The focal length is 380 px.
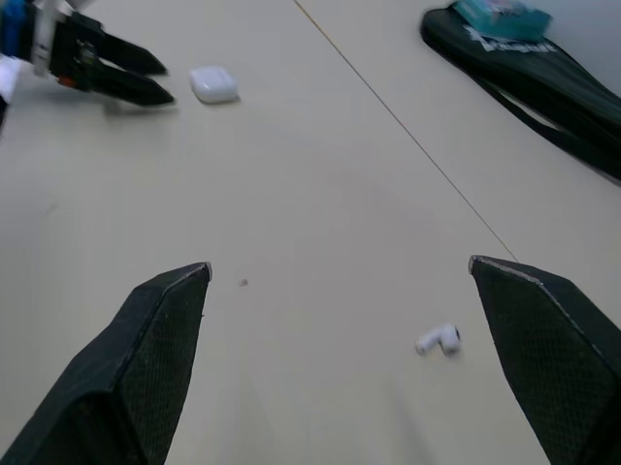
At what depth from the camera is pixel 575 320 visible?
6.4cm

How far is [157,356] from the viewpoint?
6.8 centimetres

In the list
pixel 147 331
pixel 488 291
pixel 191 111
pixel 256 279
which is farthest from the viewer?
pixel 191 111

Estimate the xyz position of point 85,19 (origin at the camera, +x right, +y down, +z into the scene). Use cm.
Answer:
(-20.1, -19.0, 33.3)

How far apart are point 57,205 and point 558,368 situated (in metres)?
0.312

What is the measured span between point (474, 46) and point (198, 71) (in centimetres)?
40.8

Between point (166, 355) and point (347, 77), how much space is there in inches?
18.18

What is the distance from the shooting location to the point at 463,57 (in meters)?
0.555

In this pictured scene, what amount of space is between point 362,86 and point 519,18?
12.46 inches

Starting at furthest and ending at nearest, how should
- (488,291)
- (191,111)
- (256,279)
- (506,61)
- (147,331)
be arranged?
1. (506,61)
2. (191,111)
3. (256,279)
4. (488,291)
5. (147,331)

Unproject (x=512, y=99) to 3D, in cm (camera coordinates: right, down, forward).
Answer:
(28.3, -19.0, 52.9)

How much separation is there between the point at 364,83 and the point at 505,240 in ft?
0.848

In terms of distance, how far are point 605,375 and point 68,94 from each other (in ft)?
1.437

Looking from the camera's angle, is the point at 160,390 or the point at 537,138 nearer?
the point at 160,390

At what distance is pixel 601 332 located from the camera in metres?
0.062

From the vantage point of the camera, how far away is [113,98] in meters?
0.367

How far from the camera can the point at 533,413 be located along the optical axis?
0.076 m

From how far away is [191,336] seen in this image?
88mm

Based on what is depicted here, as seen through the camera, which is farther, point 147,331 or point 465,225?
point 465,225

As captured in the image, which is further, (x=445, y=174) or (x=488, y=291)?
(x=445, y=174)

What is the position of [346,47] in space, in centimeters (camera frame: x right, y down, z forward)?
(4.9, -26.0, 52.7)

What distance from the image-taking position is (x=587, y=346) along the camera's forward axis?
0.061 m

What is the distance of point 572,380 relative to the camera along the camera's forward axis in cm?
6.4
